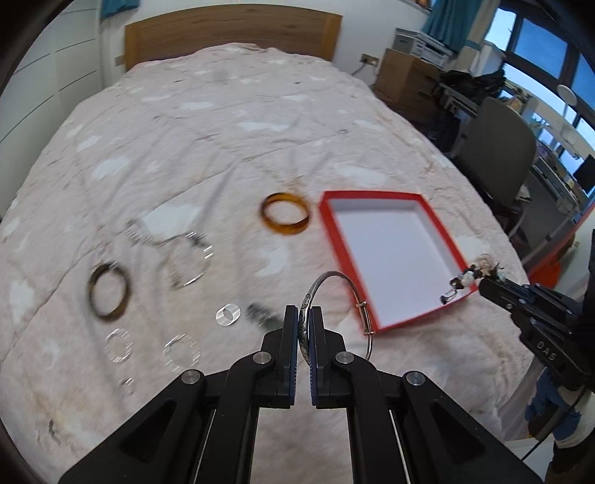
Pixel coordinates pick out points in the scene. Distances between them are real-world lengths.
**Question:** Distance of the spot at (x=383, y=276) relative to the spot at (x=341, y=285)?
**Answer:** Roughly 0.069m.

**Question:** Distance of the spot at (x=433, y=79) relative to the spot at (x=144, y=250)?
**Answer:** Roughly 1.969m.

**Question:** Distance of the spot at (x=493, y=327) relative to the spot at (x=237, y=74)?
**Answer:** Roughly 1.235m.

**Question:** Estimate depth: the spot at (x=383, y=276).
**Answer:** I'd say 0.307m.

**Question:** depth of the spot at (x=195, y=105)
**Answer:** Estimated at 0.538m.

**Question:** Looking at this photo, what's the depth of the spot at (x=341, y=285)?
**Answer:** 0.284m.

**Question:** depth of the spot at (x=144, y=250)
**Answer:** Looks like 0.252m.

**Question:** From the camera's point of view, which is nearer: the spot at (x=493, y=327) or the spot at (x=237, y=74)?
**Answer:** It looks like the spot at (x=493, y=327) is nearer.

